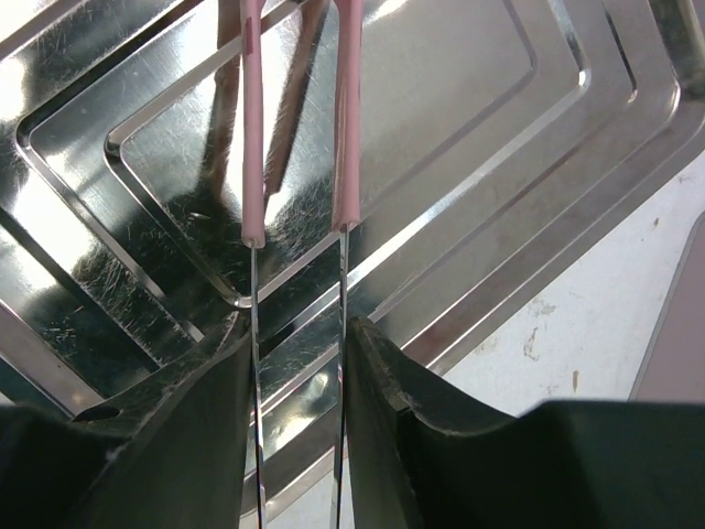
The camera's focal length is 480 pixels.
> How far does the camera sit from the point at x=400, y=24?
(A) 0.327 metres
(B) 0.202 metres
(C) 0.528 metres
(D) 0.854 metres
B
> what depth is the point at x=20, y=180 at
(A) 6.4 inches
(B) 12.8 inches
A
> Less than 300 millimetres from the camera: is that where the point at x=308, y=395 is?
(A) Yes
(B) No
A
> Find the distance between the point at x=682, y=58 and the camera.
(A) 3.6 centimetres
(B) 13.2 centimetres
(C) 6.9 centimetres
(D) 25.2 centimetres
D
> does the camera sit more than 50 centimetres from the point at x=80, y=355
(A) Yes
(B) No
B
